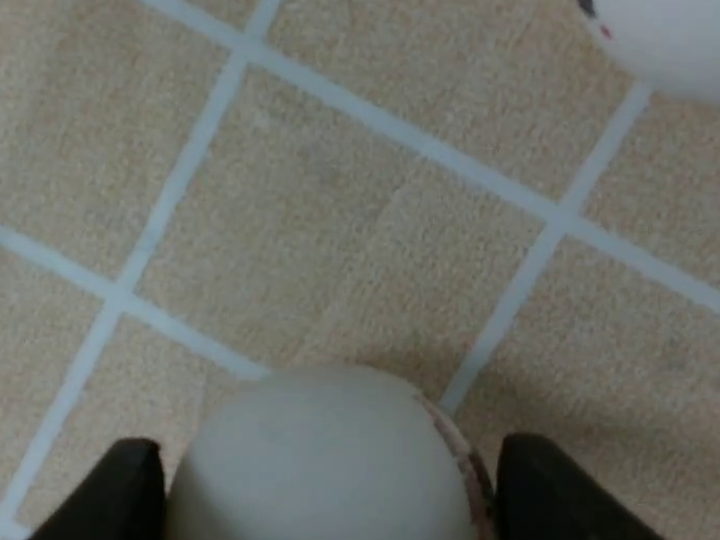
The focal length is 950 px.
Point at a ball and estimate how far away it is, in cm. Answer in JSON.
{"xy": [329, 530], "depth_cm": 9.6}
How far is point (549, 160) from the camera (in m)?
0.12
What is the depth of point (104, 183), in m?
0.13
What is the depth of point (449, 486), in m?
0.10
